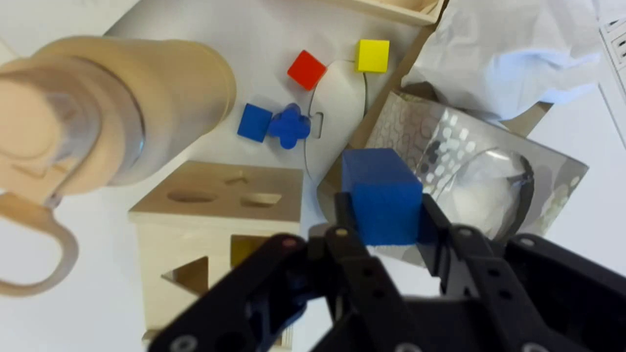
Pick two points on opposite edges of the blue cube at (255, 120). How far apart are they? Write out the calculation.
Real size ~ 3.6 cm
Endpoints: (249, 139), (260, 107)
Apparent size = sqrt((260 - 249)**2 + (139 - 107)**2) = 34 px
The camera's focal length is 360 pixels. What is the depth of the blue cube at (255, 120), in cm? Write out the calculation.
Distance from the camera = focal length * real size / apparent size = 360 * 3.6 / 34 = 38.1 cm
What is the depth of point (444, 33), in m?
0.30
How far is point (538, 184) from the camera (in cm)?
26.9
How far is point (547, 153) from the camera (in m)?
0.26
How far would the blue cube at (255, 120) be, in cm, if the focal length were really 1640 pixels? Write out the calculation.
Distance from the camera = focal length * real size / apparent size = 1640 * 3.6 / 34 = 173.6 cm
